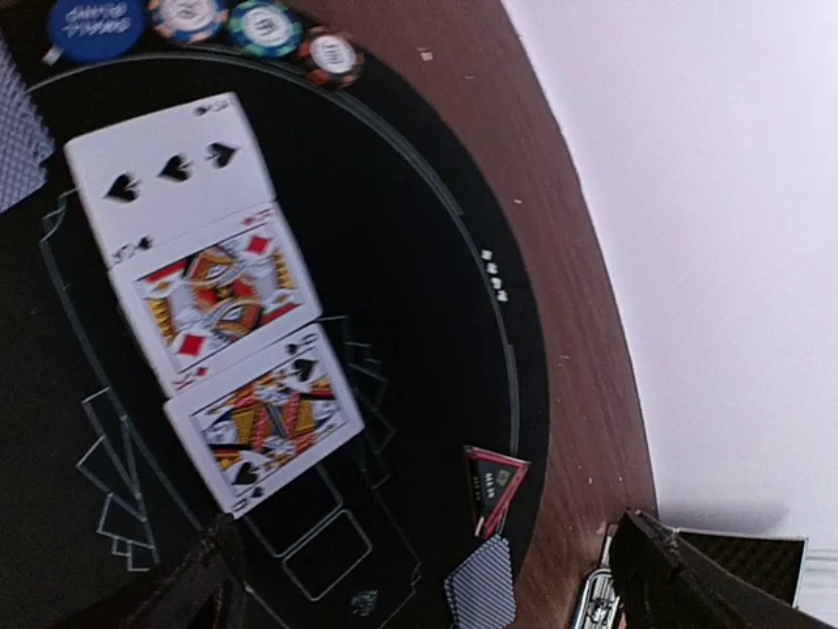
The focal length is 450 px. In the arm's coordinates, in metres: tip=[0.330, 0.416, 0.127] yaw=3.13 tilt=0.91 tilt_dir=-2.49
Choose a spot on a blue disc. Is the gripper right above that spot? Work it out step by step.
Blue disc: at (94, 29)
Going straight down, the gripper lands at: (237, 456)
Gap right in the image ≈ -0.089 m
Gap up in the image ≈ 0.189 m
Image right, in the arm's axes = (cos(yaw), sin(yaw)) = (cos(3.13), sin(3.13)) = (-1.000, 0.012)
Image up, in the arm's axes = (-sin(yaw), cos(yaw)) = (-0.012, -1.000)
Move = gap right · image right + gap up · image up = -0.089 · (-1.000, 0.012) + 0.189 · (-0.012, -1.000) = (0.087, -0.190) m
New position = tip + move = (0.330, 0.416) + (0.087, -0.190) = (0.417, 0.226) m
Length of the move = √(0.087² + (-0.190)²) = 0.209 m
Lined up (within 0.02 m)? 0.209 ≥ 0.02, so no
